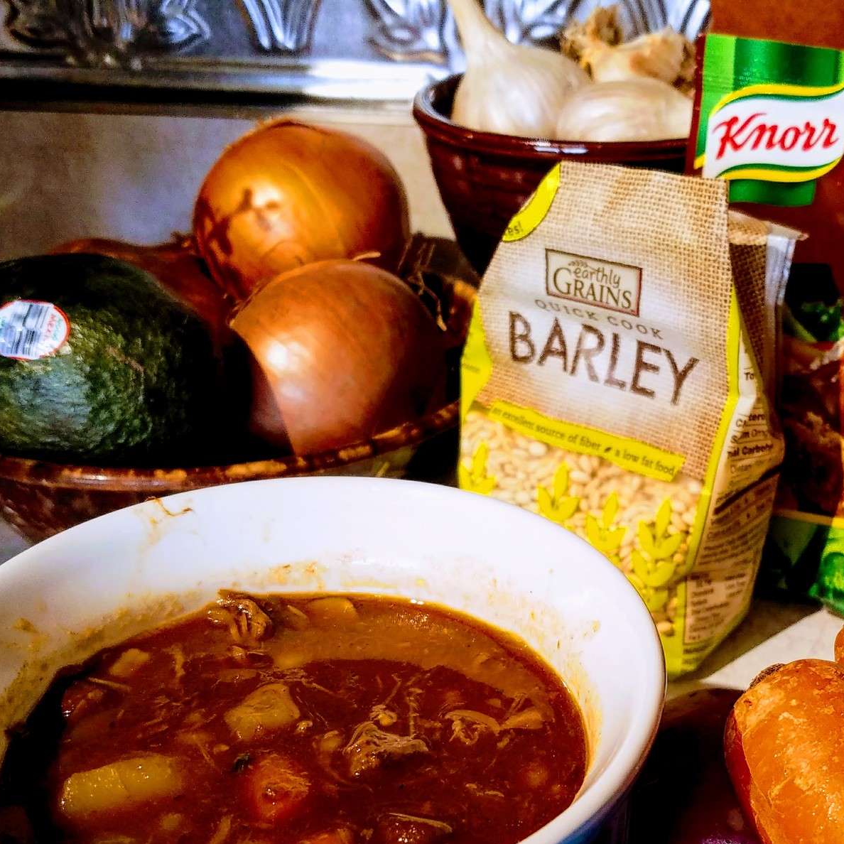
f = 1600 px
The width across the bag of barley works out to 3.4 inches.
Along the camera's viewing axis, the avocado is 16.6 inches out.
In real life, the bag of barley is about 5.5 inches long.
The distance from the bag of barley at (635,383) to the avocado at (70,363) is 5.9 inches.
